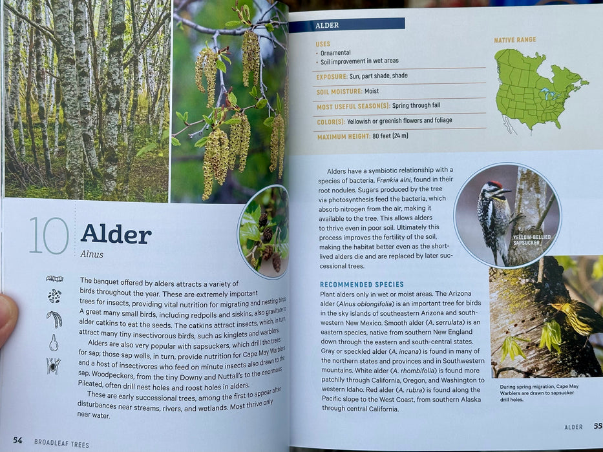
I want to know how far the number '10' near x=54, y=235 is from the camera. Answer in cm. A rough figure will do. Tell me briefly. Roughly 40 centimeters from the viewpoint.
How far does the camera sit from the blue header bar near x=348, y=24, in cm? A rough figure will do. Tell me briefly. 42 centimeters from the camera.
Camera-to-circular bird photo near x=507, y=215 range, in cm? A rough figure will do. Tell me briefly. Somewhere near 42 centimeters.
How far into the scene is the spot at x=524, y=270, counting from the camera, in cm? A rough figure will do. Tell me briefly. I'd say 42 centimeters.
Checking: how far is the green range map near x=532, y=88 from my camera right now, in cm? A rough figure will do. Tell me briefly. Looks like 42 centimeters.
